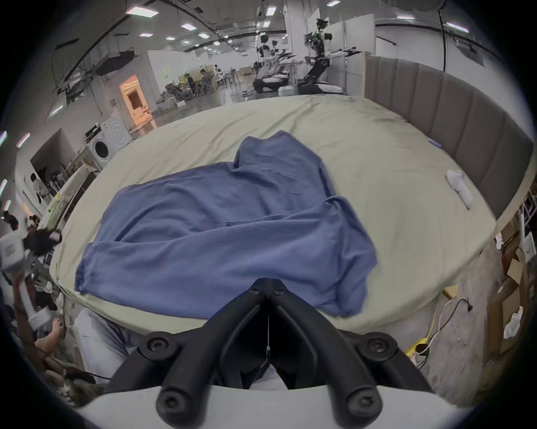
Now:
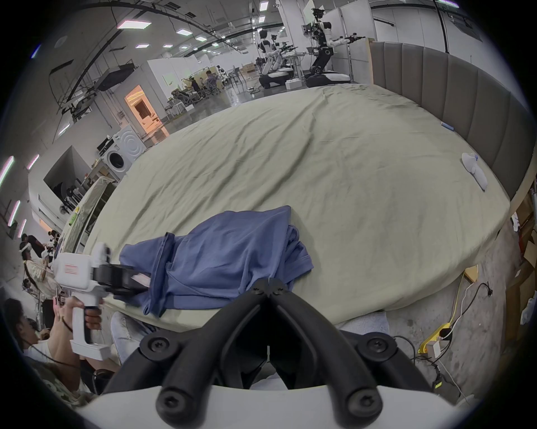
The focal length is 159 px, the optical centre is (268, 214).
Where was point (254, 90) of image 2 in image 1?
[247, 93]
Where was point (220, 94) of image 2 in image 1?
[213, 93]
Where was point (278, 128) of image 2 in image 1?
[258, 131]
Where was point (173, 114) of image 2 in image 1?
[164, 108]
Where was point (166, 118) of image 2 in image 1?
[157, 111]
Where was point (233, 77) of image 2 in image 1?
[229, 78]
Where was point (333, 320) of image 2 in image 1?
hidden
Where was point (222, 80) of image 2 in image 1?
[217, 80]
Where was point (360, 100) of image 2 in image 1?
[347, 110]
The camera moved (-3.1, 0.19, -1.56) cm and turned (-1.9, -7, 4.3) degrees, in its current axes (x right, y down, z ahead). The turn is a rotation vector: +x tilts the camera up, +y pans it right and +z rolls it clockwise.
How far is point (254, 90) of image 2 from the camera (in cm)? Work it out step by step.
In image 1: (247, 93)
Lens distortion: too large to triangulate
Estimated depth ≈ 324.3 cm
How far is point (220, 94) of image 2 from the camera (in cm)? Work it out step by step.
In image 1: (213, 93)
Lens distortion: too large to triangulate
Estimated depth ≈ 470.9 cm
